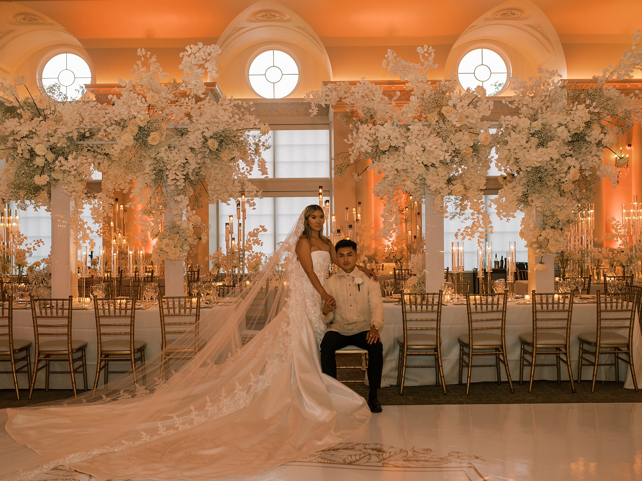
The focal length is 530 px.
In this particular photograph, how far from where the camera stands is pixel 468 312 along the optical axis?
5712 millimetres

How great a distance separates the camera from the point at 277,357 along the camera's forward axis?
4.90 metres

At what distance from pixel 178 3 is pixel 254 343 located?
9.56 meters

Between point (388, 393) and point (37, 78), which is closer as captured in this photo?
point (388, 393)

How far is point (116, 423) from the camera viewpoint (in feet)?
14.0

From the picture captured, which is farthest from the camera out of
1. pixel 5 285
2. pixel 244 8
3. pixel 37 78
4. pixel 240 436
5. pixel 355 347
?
pixel 37 78

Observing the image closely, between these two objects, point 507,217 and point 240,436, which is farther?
point 507,217

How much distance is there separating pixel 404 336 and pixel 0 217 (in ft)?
34.4

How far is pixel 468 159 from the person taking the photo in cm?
622

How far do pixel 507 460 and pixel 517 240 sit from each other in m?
12.7

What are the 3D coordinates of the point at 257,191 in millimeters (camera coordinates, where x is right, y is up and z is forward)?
(-843, 650, 7026)

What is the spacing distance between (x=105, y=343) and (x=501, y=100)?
12271 millimetres

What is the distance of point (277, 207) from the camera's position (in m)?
15.5

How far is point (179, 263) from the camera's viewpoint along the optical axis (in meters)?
6.77

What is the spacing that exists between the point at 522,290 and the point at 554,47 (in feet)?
23.7

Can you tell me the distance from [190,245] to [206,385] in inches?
91.4

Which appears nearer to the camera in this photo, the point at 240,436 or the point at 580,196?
the point at 240,436

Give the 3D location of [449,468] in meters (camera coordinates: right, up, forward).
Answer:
(0.91, -1.62, 3.76)

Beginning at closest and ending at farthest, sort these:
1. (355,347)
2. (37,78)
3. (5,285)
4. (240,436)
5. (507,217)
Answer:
(240,436)
(355,347)
(507,217)
(5,285)
(37,78)

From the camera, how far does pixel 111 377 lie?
6144mm

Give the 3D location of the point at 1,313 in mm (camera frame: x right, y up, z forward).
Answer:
(-3596, -826, 5897)

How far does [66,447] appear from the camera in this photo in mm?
3902

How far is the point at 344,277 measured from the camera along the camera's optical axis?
17.9 ft
